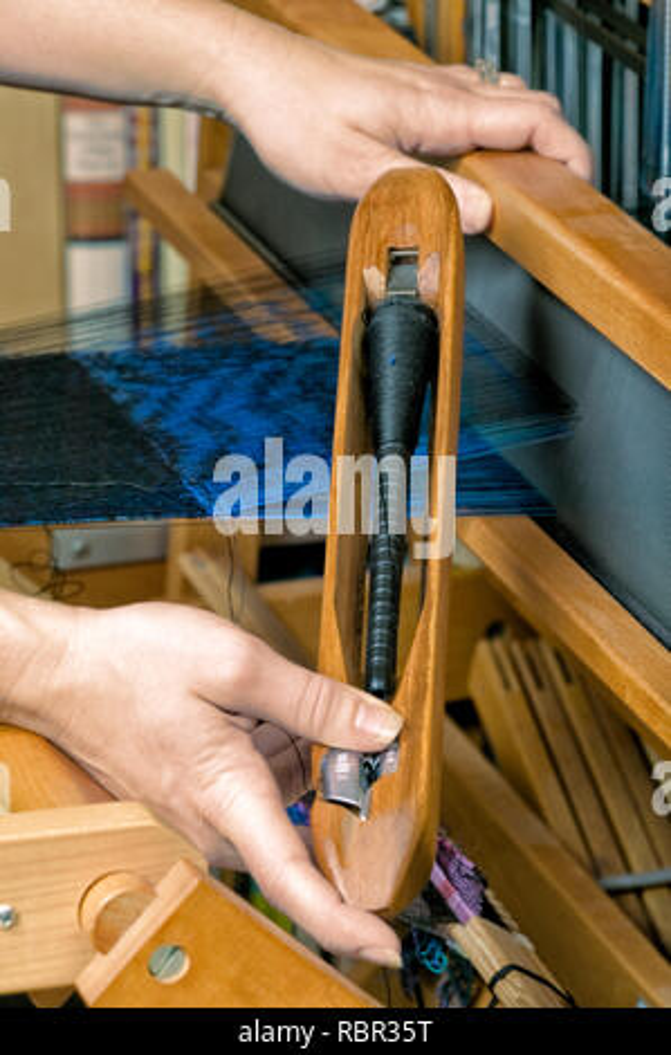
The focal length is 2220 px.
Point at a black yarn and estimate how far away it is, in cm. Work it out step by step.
Position in the image: (396, 438)
Endpoints: (378, 694), (405, 299)
Apparent size = sqrt((405 - 378)^2 + (694 - 299)^2) = 396 px
True size ≈ 16.0 cm
Depth = focal length * true size / apparent size = 2220 * 16.0 / 396 = 89.7 cm
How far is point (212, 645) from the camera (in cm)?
83.1
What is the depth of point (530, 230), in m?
0.967
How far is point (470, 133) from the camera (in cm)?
104.3
